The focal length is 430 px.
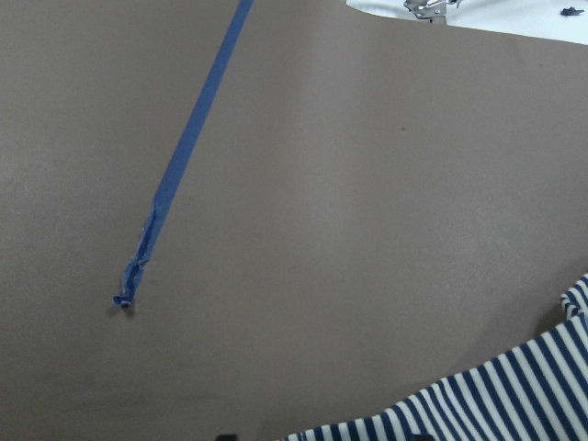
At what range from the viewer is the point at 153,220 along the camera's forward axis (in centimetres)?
21.1

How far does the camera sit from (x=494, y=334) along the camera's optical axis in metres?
0.19

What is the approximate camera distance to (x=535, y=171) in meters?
0.24

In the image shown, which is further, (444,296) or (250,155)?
(250,155)

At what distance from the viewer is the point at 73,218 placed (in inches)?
8.27

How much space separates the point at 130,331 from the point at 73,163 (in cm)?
10.4

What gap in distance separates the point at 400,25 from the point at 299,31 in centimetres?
7.4

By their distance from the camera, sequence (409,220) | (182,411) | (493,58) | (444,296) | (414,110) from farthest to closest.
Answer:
(493,58) → (414,110) → (409,220) → (444,296) → (182,411)

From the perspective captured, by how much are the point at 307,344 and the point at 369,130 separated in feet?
0.44

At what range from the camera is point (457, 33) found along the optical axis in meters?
0.31

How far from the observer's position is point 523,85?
0.915ft

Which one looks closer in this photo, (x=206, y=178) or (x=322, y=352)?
(x=322, y=352)

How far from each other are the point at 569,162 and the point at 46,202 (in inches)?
11.18

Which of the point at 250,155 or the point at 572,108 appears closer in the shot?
the point at 250,155

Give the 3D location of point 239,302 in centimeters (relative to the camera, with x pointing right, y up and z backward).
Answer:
(-2.4, -3.5, -18.9)

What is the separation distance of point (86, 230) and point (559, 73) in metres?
0.31

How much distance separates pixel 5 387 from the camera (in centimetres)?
16.6

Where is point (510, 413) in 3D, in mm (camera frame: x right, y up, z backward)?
(82, -73, -162)

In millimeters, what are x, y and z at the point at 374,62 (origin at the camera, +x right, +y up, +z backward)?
(53, 107, -285)

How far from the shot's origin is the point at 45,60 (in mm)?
275

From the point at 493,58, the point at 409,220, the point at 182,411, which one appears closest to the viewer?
the point at 182,411

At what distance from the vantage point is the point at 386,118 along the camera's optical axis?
0.842 feet

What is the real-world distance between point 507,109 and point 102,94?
24.9 centimetres
